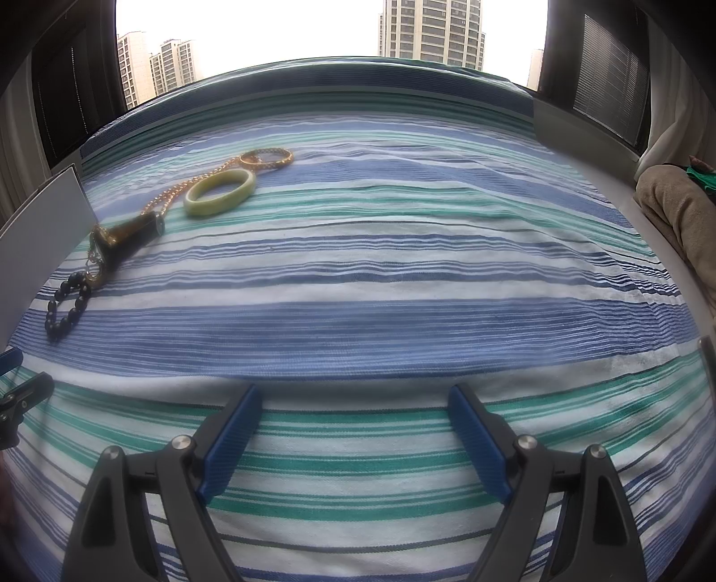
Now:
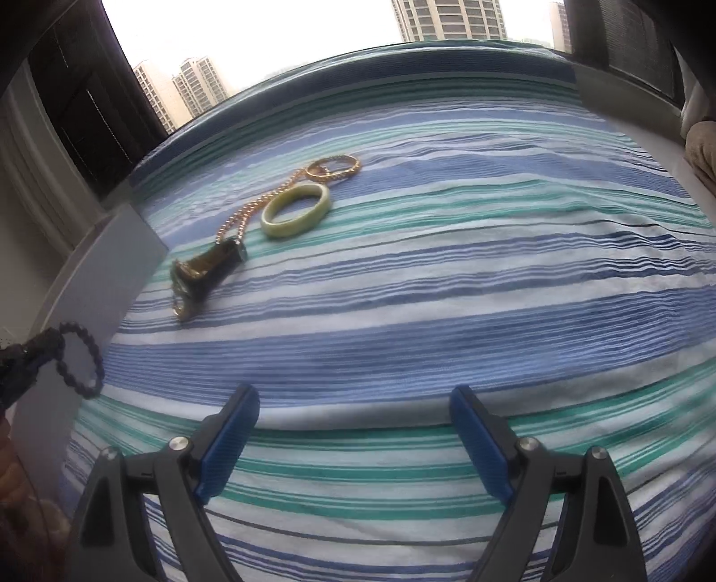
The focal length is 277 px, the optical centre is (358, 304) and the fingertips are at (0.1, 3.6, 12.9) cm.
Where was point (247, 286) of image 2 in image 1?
[157, 259]
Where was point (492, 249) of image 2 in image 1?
[404, 242]
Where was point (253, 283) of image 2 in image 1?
[163, 256]
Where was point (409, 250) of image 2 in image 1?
[317, 235]
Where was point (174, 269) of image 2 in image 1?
[93, 234]
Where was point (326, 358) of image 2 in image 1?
[214, 331]
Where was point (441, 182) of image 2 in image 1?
[367, 180]
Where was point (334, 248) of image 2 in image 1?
[245, 229]
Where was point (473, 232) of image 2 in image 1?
[387, 225]
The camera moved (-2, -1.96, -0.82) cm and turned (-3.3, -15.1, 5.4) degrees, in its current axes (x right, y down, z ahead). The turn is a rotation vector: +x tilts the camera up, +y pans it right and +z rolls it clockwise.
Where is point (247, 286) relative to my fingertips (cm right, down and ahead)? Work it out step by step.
Match in image 1: (157, 259)
Lens distortion: too large to triangulate
Depth by eye ≈ 21.6 cm
Right of the camera ≈ -9.2 cm
Down from the camera ≈ -1.5 cm
Offset = (right, down, depth) - fingertips = (-9.2, -1.5, 21.6) - (0.1, 3.6, 12.9) = (-9.3, -5.1, 8.7) cm
If I closed now, would that point be between the fingertips? no
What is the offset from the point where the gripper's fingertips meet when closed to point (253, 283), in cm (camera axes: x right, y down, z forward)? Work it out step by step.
Match in image 1: (163, 256)
Lens distortion: too large to triangulate
Depth by eye ≈ 21.7 cm
Right of the camera ≈ -8.7 cm
Down from the camera ≈ -1.7 cm
Offset = (right, down, depth) - fingertips = (-8.7, -1.7, 21.7) - (0.1, 3.6, 12.9) = (-8.8, -5.3, 8.8) cm
If I closed now, would that point be between the fingertips? no
